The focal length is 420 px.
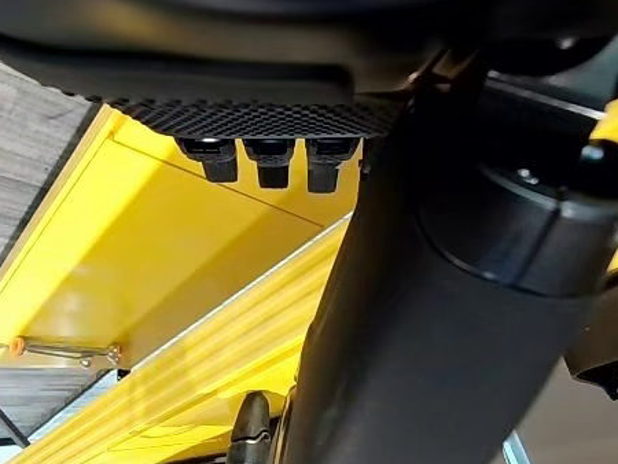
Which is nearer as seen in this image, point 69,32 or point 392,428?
point 69,32

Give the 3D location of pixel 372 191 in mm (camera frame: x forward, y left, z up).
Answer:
(76, -12, 8)

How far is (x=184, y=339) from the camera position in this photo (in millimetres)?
265

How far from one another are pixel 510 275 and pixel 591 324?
17.3cm

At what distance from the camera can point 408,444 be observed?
0.306 ft

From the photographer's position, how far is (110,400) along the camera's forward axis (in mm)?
335

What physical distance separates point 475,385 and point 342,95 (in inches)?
2.22

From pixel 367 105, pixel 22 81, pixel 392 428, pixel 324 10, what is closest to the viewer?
pixel 324 10

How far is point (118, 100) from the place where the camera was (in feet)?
0.21

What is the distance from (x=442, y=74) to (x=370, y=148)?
0.105 ft

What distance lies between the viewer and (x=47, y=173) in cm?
82.0

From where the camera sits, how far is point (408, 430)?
9.0 centimetres

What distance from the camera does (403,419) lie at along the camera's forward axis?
89mm

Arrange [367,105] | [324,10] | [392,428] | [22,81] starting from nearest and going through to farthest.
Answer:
1. [324,10]
2. [367,105]
3. [392,428]
4. [22,81]

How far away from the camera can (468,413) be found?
83 mm

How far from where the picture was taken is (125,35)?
0.164ft

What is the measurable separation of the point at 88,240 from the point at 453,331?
706 mm

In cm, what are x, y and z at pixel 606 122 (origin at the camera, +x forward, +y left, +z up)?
(11.4, -8.1, 3.0)

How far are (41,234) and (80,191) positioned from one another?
120 mm

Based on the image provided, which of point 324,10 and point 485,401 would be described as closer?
point 324,10

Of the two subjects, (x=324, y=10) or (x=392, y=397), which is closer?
(x=324, y=10)

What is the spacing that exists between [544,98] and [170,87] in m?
0.05

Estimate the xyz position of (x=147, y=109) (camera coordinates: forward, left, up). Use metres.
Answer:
(0.070, 0.028, 0.021)
